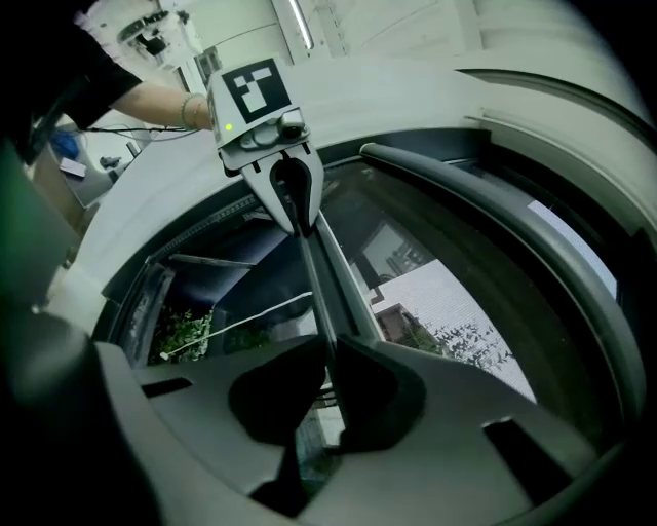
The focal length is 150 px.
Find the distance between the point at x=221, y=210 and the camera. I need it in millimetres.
362 mm
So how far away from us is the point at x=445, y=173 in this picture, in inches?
7.1 in
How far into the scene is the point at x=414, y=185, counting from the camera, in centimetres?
24.0 cm
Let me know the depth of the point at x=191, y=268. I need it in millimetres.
456 mm
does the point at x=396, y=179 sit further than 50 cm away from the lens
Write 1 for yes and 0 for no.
0
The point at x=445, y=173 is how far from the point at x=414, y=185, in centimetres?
6.4 cm
